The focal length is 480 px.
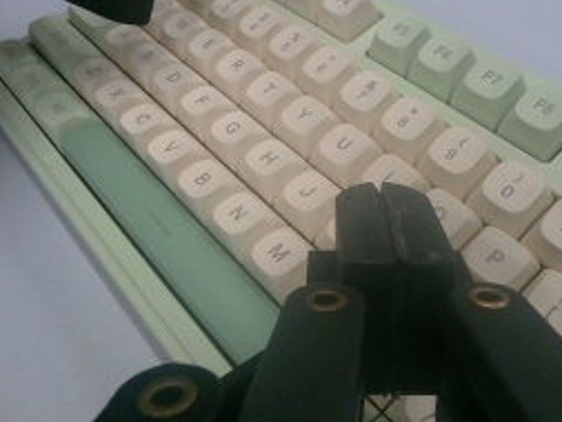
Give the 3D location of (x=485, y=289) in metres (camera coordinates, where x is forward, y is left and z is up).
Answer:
(0.072, -0.032, -0.012)

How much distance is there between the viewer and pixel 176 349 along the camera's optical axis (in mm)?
133

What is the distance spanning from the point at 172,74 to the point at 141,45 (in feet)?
0.080

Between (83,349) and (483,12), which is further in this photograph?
(483,12)

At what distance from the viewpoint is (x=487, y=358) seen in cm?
5.8

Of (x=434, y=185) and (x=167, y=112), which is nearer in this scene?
(x=434, y=185)

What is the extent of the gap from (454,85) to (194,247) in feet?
0.311

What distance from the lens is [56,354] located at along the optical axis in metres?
0.163

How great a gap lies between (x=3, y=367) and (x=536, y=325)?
0.164 meters

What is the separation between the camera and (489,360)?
0.057m

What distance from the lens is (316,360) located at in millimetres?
61

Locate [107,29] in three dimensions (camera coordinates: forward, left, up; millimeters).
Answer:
(208, 69, 73)

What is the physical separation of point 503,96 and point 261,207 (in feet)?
0.261

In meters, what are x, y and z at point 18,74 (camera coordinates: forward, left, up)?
(0.204, 0.101, 0.053)

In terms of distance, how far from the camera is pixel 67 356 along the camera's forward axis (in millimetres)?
162

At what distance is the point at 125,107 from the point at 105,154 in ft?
0.066

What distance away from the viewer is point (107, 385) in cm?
15.4

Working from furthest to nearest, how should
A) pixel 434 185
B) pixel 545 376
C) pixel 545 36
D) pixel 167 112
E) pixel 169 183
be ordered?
pixel 545 36
pixel 167 112
pixel 169 183
pixel 434 185
pixel 545 376

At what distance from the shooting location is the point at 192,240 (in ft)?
0.470

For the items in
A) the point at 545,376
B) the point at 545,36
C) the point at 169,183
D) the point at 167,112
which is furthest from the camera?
the point at 545,36

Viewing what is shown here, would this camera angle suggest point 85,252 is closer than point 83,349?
No

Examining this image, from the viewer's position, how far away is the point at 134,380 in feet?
0.206
